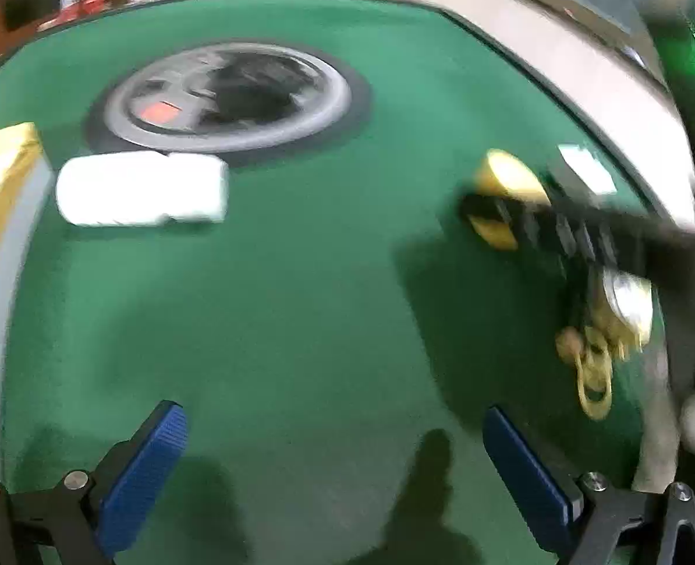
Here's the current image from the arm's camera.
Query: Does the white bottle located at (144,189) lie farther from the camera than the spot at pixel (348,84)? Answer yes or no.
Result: no
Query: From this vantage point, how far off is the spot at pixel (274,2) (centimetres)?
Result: roughly 43.1cm
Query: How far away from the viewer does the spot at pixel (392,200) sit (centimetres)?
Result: roughly 19.9cm
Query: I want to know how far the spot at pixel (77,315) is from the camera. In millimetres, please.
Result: roughly 127mm
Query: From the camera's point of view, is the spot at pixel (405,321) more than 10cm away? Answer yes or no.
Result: yes
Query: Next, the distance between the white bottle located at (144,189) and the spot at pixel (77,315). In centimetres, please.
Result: roughly 6.5cm
